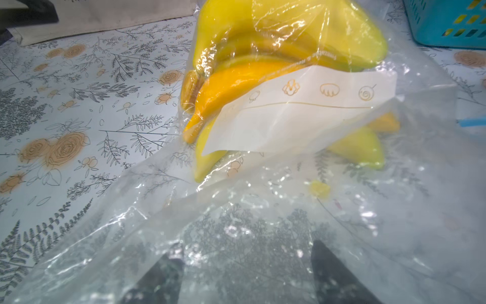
What forward distance along the approach axis separates the fingertips from the bananas near (263, 65), in m? Round it. Around 0.11 meters forward.
Across and up/down, how far is the bananas near (263, 65) from where the TCP is pointing, in m? Round it. Needs 0.02 meters right and 0.09 meters up to point at the bananas near (263, 65).
